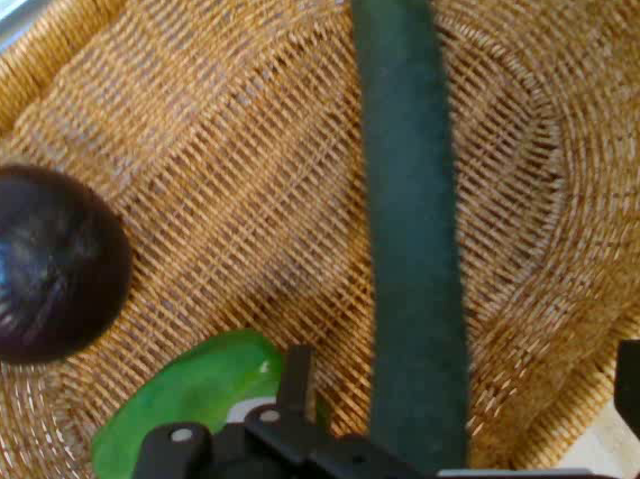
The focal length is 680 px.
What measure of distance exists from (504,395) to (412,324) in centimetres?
6.7

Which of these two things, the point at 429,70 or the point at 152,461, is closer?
the point at 152,461

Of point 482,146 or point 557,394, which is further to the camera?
point 482,146

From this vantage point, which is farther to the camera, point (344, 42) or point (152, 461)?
point (344, 42)

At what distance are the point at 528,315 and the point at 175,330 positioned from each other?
0.516ft

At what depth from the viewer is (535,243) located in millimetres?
301

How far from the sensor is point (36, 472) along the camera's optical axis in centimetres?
29.9

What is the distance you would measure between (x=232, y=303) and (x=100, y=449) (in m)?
0.09

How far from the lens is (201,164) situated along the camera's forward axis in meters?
0.34

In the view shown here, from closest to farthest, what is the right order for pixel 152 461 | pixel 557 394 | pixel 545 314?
pixel 152 461
pixel 557 394
pixel 545 314

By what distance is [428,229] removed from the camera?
25.7 centimetres

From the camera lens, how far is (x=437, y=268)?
0.825 feet

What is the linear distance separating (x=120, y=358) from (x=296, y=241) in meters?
0.10

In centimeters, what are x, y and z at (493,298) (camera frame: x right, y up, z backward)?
(7.6, -2.6, -29.7)

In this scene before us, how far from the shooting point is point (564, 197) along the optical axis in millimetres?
302

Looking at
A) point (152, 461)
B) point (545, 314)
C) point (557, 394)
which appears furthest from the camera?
point (545, 314)

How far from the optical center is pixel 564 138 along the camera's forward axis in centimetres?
30.8

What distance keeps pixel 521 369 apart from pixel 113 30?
0.24 metres

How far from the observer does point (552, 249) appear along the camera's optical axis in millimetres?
296

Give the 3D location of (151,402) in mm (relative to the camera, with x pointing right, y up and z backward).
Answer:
(-60, -58, -245)

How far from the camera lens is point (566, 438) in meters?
0.23

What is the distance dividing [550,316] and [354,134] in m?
0.12

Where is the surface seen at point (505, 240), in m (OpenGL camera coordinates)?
(0.083, -0.001, -0.303)
